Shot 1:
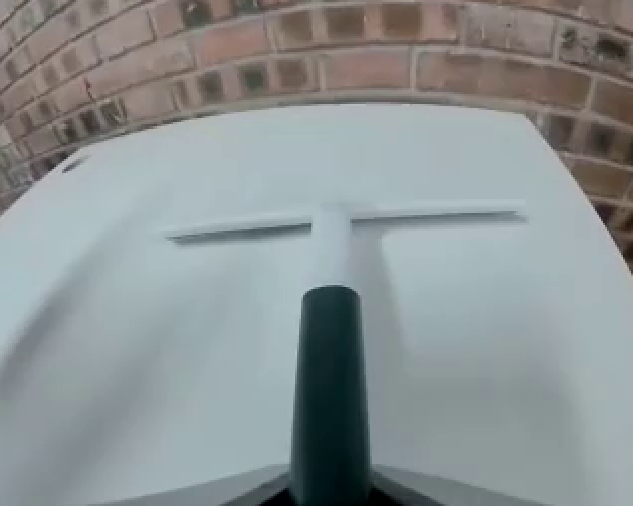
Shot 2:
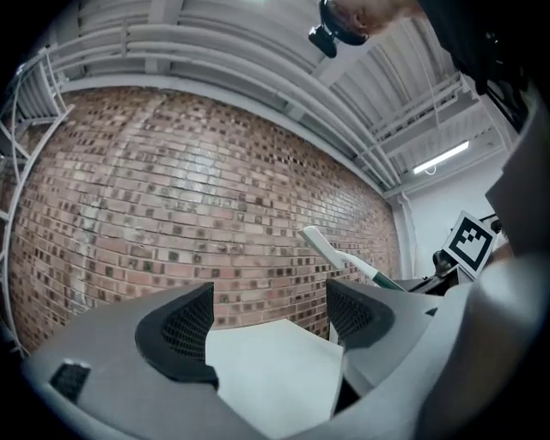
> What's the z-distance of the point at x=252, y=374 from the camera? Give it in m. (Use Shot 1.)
0.144
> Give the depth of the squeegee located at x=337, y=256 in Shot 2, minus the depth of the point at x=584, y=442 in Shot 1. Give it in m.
0.150
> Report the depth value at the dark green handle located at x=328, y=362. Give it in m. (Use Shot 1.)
0.100
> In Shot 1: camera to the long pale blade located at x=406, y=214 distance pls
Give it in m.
0.213
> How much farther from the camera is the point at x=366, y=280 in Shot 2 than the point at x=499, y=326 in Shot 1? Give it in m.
1.116
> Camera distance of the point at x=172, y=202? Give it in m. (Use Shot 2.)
0.543
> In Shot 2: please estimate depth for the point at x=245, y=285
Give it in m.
0.620
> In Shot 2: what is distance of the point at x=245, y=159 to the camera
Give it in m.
0.836
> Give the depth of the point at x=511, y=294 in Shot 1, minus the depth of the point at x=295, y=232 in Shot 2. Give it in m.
-0.725
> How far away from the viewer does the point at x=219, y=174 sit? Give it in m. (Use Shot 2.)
0.711
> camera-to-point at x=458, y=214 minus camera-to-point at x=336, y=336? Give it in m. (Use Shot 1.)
0.108
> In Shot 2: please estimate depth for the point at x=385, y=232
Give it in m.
2.051
